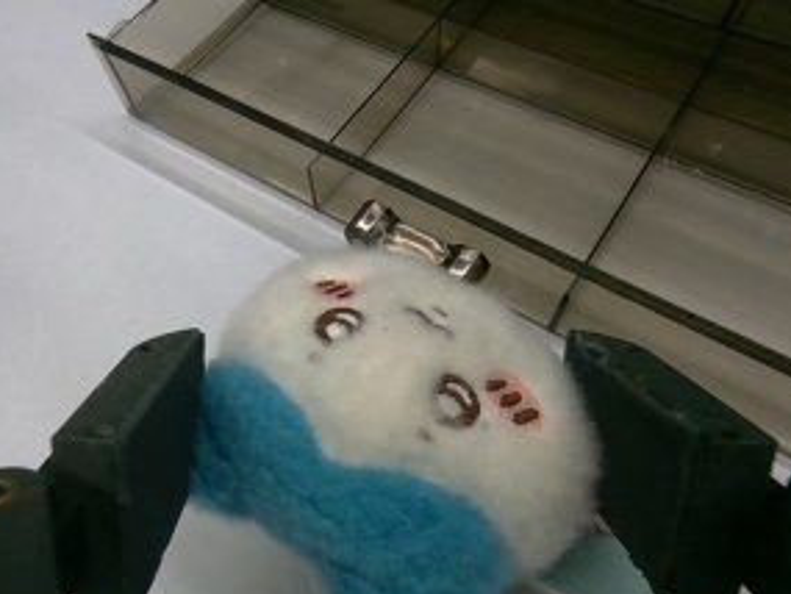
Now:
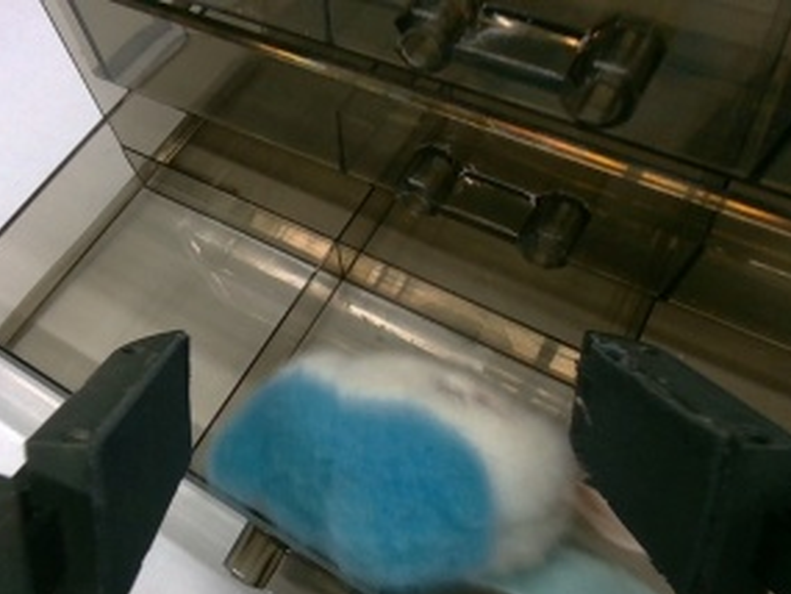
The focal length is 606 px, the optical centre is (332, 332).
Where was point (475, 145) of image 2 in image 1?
out of view
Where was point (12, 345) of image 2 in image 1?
[149, 114]
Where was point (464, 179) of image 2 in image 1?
out of view
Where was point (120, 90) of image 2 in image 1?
out of view
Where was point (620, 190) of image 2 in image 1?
out of view
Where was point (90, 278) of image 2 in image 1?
[214, 69]
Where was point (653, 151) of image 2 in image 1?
out of view
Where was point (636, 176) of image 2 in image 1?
out of view
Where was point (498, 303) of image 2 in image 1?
[567, 87]
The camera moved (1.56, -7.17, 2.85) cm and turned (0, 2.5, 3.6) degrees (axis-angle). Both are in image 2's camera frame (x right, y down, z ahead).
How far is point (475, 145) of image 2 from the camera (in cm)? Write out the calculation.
Same point in image 1: out of view, so can't triangulate
Depth by eye: about 10.8 cm
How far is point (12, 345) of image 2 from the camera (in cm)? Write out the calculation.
Same point in image 1: (149, 114)
Lens distortion: small
Corrected for the turn = (149, 114) rotated by (0, -2.5, -3.6) degrees = (106, 124)
Disparity in y = 124 - 345 = -221 px
Pixels from centre = 124 - 332 = -208 px
Depth = (focal length * move down - pixels from centre * move ahead) / disparity = (606 * (-7.17) - (-208) * 2.85) / (-221) = (-4345.02 - (-592.8)) / (-221) = -3752.22 / (-221) = 17.0 cm
